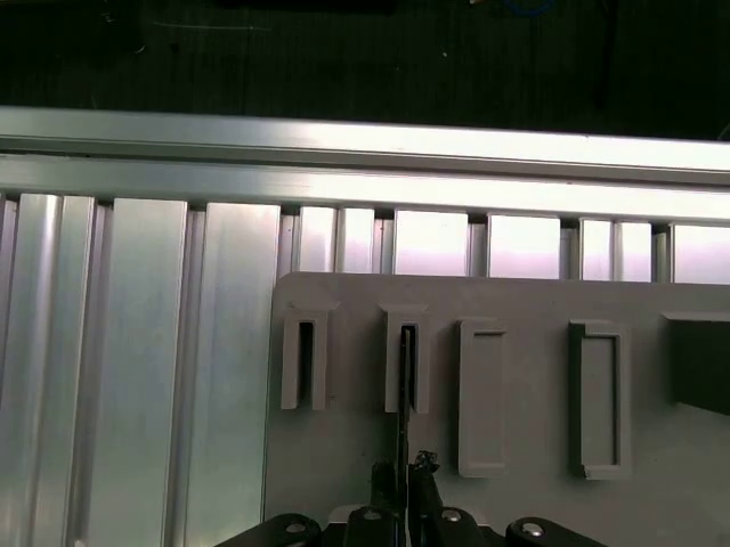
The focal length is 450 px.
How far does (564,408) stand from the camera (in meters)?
0.179

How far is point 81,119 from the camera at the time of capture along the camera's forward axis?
0.611 feet

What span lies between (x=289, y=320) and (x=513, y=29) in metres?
1.068

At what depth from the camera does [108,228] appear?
0.188 meters

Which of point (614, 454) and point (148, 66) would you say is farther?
point (148, 66)

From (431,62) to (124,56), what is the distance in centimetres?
66.3

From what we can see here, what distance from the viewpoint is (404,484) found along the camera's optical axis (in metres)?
0.147

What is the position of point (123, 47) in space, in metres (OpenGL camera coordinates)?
(-0.517, 0.502, -0.965)

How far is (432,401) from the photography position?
179 millimetres

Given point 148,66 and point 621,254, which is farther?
point 148,66

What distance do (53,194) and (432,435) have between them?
18.5cm

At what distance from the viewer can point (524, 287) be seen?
0.596 feet

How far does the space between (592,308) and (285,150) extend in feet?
0.463

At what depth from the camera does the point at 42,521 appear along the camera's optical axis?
0.180 meters

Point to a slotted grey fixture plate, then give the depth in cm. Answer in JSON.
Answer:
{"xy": [343, 480], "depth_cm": 17.8}

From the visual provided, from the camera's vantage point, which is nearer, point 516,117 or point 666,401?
point 666,401

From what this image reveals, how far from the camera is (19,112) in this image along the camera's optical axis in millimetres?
185

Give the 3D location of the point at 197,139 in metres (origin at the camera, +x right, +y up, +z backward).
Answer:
(-0.069, 0.058, -0.187)
